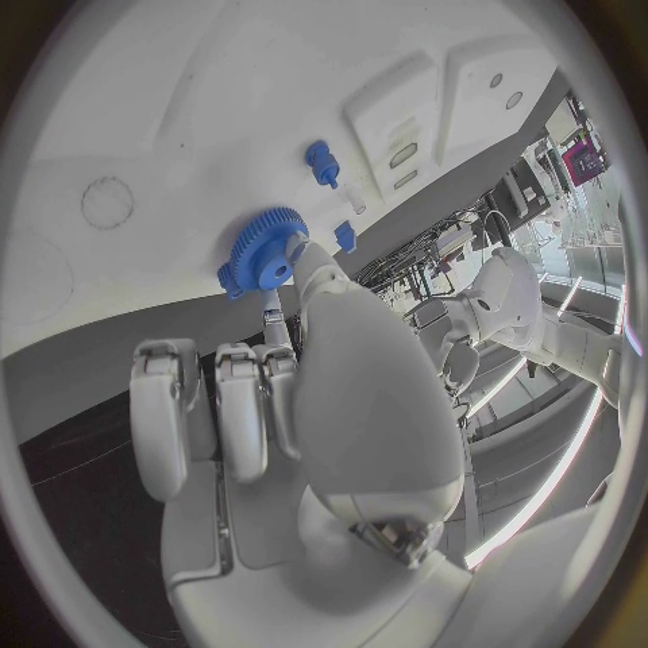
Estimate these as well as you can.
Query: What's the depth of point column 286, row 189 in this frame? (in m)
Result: 0.099 metres
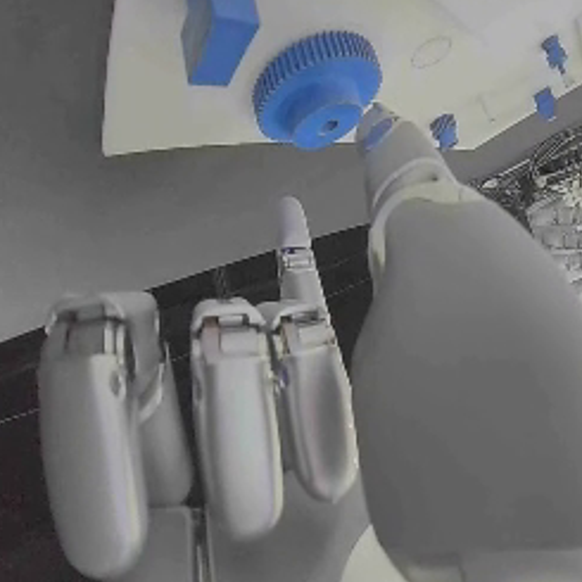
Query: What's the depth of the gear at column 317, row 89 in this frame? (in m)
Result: 0.120 metres
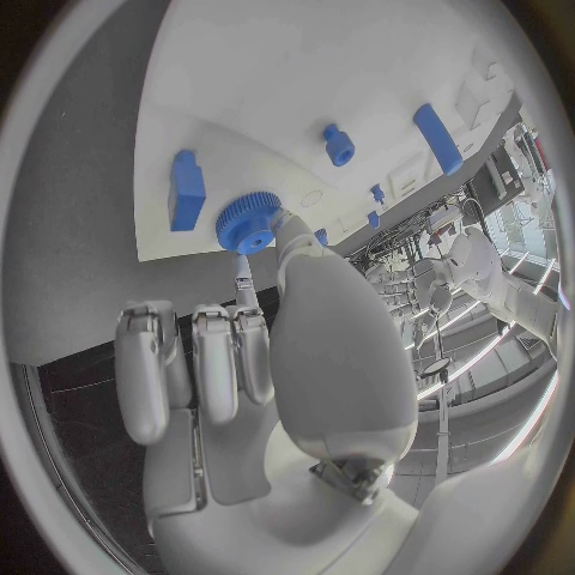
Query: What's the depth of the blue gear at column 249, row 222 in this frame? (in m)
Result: 0.116 metres
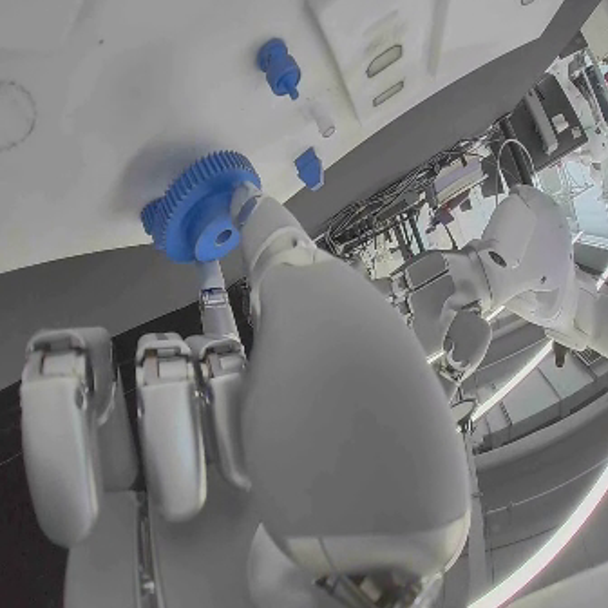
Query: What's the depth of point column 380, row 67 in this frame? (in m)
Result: 0.112 metres
